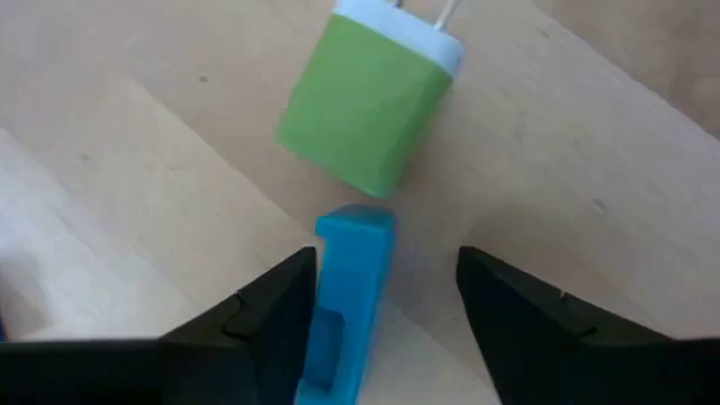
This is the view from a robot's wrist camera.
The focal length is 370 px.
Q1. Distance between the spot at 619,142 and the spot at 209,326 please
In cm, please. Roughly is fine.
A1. It's about 11 centimetres.

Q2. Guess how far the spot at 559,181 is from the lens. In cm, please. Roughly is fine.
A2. I'd estimate 10 centimetres.

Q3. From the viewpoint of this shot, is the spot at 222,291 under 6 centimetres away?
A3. no

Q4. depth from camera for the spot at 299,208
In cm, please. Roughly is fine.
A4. Somewhere near 11 centimetres.

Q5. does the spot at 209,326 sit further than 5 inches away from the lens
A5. no

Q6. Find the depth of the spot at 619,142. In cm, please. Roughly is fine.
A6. Approximately 10 centimetres.

